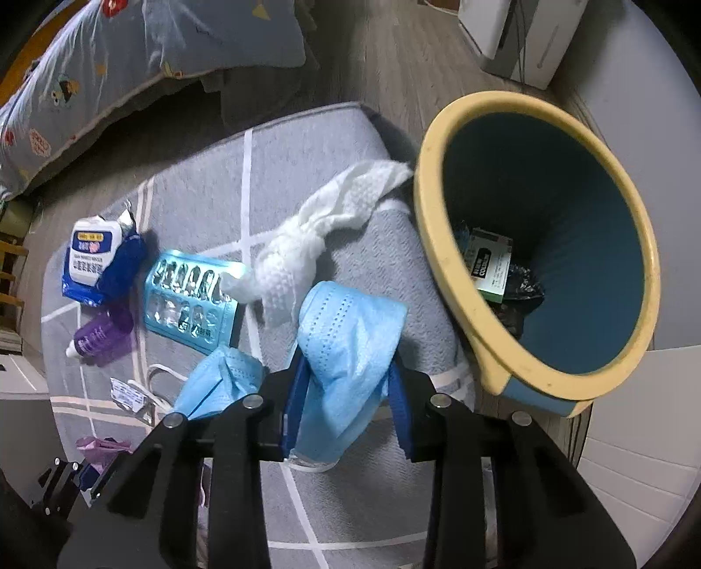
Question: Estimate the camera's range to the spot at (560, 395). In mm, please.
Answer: 113 millimeters

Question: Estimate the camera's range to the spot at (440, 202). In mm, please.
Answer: 144 millimeters

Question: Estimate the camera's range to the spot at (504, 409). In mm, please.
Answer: 345 millimeters

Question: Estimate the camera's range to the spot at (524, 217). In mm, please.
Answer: 311 millimeters

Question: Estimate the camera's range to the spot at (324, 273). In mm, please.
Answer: 175 millimeters

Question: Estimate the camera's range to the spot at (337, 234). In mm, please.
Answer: 177 millimeters

